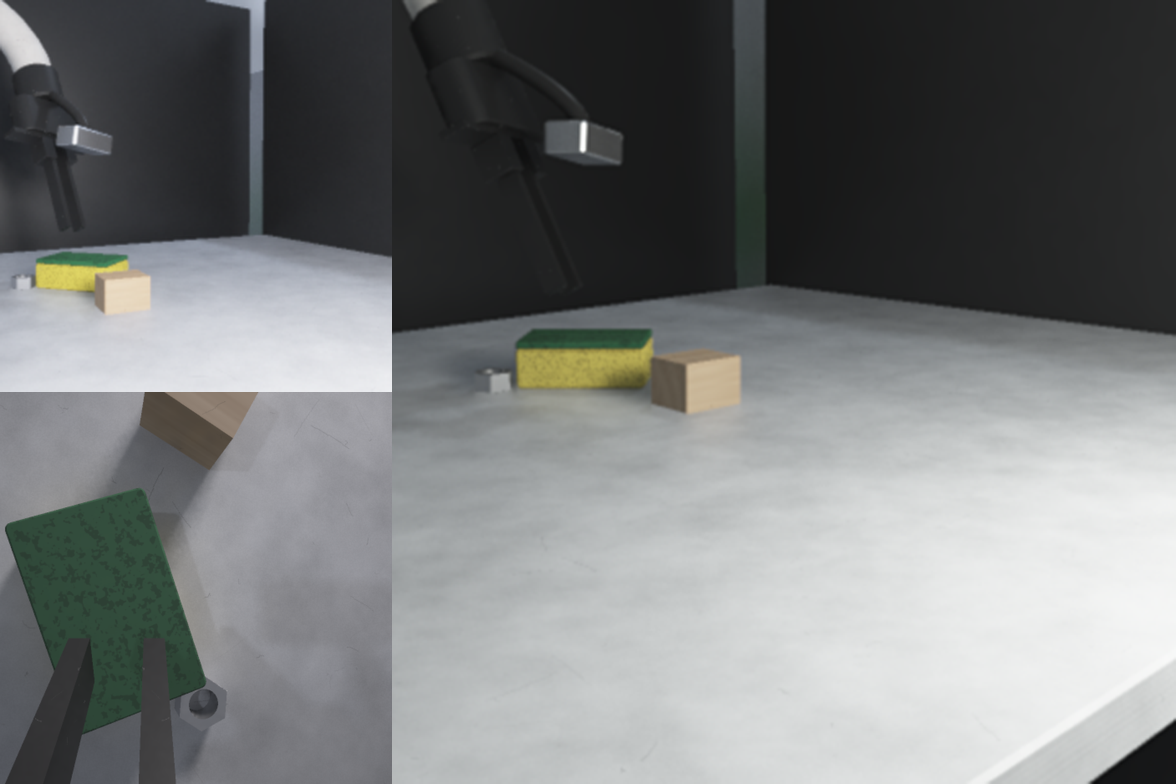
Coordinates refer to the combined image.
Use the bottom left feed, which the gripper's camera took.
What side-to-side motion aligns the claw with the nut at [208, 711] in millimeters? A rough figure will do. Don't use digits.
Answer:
Right by forty-two millimetres.
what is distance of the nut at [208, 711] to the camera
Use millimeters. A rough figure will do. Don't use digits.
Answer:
One hundred sixty-five millimetres.
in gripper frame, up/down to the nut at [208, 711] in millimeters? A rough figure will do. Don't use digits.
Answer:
Down by seventy-one millimetres.
